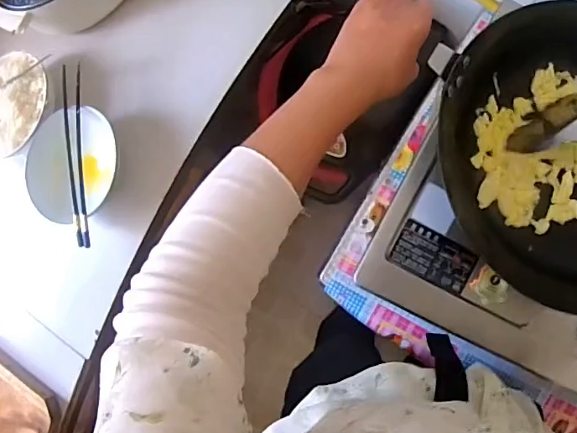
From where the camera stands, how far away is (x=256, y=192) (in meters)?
0.338

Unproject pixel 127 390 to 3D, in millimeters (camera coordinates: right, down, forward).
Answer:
(-86, 85, 246)

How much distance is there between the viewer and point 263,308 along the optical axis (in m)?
1.347

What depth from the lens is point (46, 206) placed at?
61.5 centimetres

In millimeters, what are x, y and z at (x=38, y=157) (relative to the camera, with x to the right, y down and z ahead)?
(-336, -77, 626)

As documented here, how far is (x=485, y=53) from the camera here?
479mm

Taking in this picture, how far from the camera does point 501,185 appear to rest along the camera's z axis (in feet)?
1.675

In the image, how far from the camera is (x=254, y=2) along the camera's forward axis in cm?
67.2

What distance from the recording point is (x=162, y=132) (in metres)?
0.669

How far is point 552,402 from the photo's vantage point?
66.7cm

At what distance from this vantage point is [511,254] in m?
0.472

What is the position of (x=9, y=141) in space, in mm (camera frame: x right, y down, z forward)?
(-392, -100, 634)
